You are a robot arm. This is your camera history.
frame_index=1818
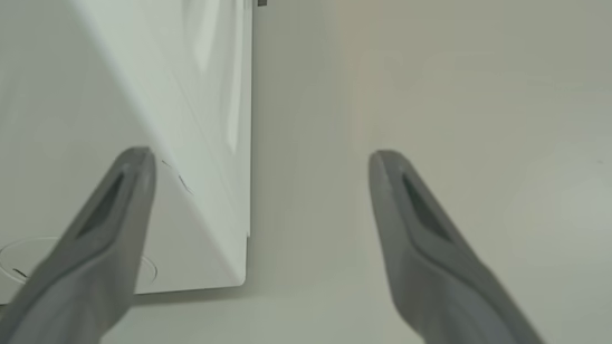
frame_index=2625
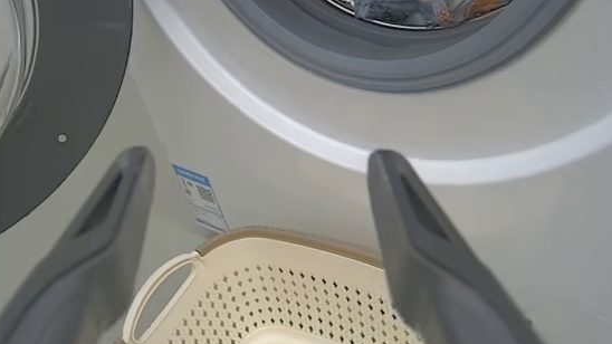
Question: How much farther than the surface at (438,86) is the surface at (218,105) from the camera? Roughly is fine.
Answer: around 113mm

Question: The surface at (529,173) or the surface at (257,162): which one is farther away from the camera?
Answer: the surface at (257,162)

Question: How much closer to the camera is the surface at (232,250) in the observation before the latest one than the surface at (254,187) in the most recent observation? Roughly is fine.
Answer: 184mm

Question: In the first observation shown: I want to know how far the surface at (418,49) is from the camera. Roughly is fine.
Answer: around 539mm

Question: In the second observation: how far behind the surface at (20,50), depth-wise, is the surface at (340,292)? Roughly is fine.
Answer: around 151mm

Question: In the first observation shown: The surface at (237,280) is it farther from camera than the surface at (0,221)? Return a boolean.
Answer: true

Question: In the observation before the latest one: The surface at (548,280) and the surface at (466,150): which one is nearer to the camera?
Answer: the surface at (548,280)

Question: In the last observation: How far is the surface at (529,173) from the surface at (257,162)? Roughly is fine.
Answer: around 244mm

